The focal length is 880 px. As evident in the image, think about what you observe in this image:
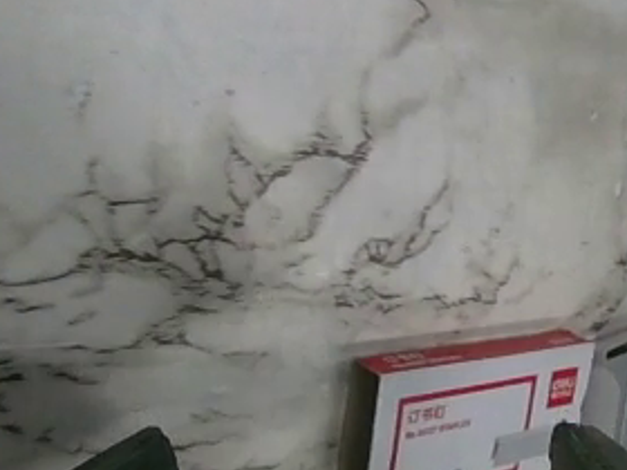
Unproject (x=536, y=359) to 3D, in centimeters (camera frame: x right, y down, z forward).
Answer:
(5.3, 2.9, 20.3)

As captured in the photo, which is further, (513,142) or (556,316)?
(556,316)

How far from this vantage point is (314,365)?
181 mm

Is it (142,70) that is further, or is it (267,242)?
(267,242)

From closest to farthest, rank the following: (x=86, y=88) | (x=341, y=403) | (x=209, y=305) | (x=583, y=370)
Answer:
1. (x=86, y=88)
2. (x=209, y=305)
3. (x=341, y=403)
4. (x=583, y=370)

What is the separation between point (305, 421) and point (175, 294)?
0.144ft

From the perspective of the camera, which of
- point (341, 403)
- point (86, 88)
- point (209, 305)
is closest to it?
point (86, 88)

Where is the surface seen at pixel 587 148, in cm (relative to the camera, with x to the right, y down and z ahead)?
(6.6, -2.1, 21.0)

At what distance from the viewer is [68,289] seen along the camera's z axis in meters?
0.15

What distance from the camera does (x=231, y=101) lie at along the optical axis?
15.5 cm

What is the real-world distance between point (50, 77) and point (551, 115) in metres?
0.11

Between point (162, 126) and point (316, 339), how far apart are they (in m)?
0.06

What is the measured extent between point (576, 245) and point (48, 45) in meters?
0.14

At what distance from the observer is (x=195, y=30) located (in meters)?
0.15

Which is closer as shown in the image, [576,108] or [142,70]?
[142,70]

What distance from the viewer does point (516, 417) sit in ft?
0.67

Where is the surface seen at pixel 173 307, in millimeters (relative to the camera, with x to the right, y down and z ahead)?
(-25, 13, 159)

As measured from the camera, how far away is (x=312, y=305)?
0.18 metres

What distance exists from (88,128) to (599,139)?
0.12 metres

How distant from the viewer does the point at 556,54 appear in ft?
0.64

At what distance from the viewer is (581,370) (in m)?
0.21

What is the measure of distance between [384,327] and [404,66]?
0.06m

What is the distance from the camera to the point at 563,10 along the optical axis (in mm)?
192
